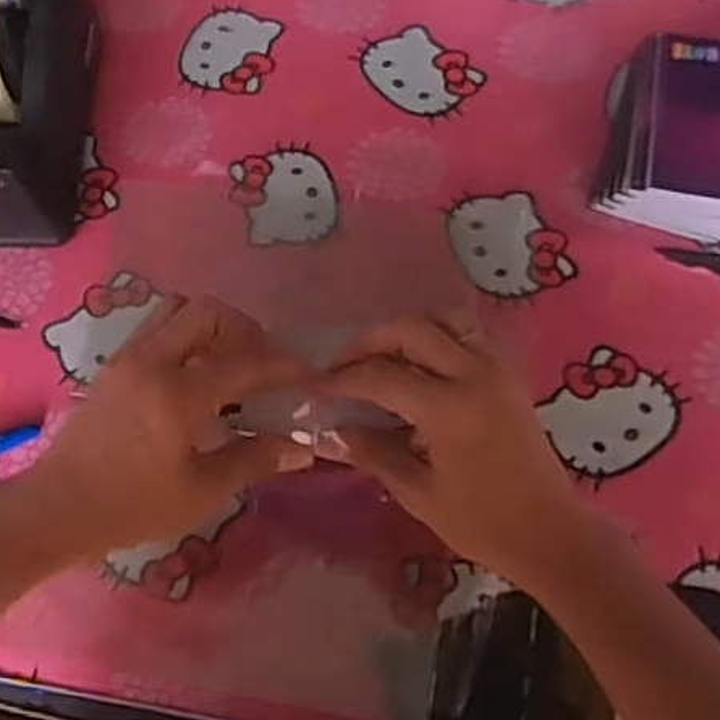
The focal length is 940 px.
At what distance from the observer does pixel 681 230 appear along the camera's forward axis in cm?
65.7

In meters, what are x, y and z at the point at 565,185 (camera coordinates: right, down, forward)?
(0.140, -0.123, 0.672)

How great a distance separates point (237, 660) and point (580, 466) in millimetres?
238

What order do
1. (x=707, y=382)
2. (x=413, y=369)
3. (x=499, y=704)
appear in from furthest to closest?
(x=707, y=382) > (x=499, y=704) > (x=413, y=369)

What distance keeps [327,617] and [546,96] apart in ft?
1.32

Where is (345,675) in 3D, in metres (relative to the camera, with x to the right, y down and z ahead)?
(-0.012, 0.193, 0.594)

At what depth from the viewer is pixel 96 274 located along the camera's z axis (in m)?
0.64

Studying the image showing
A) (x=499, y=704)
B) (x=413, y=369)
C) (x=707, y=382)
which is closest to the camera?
(x=413, y=369)

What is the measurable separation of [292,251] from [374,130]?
12.0 cm

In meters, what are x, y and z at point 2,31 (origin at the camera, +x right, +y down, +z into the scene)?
(-0.243, -0.224, 0.606)

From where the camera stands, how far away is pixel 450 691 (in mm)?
538

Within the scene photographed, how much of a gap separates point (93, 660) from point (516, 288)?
0.35 m

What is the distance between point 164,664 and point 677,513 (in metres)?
0.31

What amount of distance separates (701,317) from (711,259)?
4.4 cm

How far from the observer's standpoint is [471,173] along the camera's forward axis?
2.216 ft

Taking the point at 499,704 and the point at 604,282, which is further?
the point at 604,282

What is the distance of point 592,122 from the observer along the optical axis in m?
0.70

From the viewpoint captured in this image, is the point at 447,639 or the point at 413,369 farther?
the point at 447,639

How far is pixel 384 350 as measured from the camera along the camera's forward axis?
0.44 metres

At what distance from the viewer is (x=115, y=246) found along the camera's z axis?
64.7cm

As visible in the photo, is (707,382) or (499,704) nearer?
(499,704)

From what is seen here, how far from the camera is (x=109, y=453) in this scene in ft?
1.28

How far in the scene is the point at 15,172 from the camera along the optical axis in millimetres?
577
